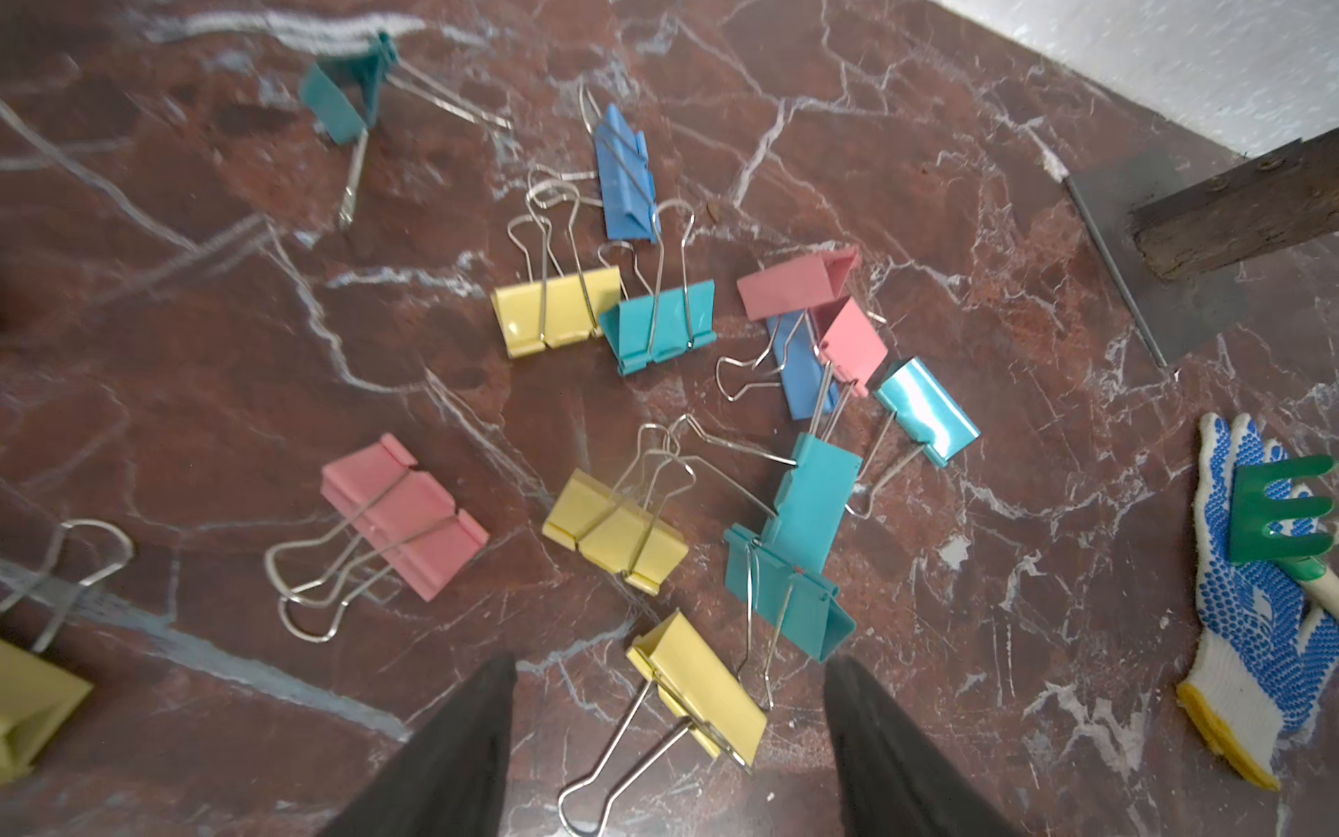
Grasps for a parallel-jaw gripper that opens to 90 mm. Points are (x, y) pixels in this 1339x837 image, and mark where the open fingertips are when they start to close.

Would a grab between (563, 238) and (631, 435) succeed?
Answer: Yes

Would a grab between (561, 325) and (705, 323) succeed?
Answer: No

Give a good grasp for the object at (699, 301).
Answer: [[591, 262], [638, 400]]

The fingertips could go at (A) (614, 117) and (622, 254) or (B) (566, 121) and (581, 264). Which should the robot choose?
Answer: A

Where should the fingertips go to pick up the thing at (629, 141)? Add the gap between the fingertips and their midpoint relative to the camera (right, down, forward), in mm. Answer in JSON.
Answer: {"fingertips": [[582, 107], [655, 265]], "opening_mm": 81, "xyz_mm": [-23, -102, 221]}

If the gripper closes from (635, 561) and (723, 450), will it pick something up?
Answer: No

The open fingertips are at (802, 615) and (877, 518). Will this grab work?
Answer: No

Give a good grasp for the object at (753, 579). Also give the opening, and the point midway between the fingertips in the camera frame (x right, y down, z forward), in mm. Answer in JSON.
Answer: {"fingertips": [[733, 633], [801, 549]], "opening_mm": 42, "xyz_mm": [40, 63, 182]}

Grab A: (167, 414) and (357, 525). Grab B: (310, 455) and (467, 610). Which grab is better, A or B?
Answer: B

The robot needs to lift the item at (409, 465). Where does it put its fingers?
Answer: [[311, 430], [501, 600]]

